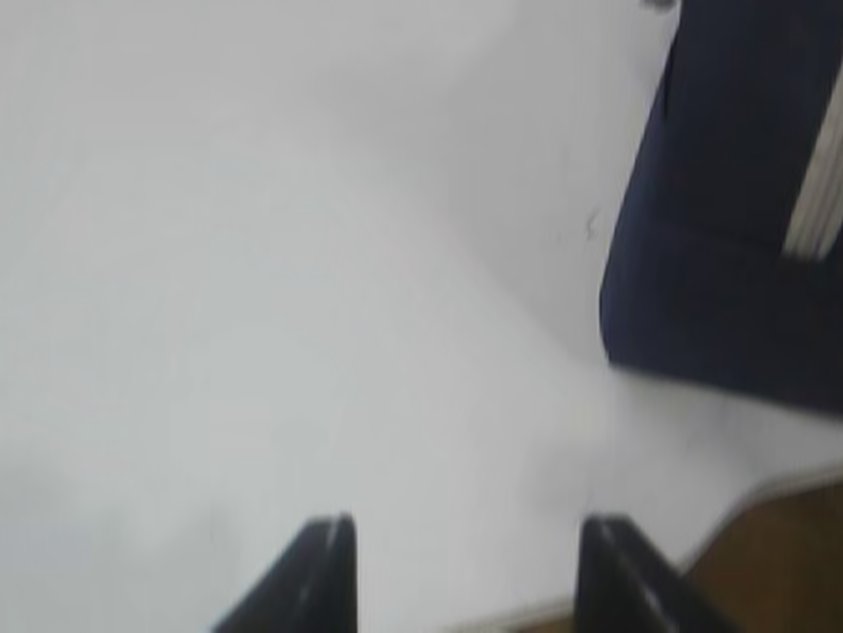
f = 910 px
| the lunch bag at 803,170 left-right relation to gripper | right |
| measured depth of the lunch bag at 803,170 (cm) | 28.1 |
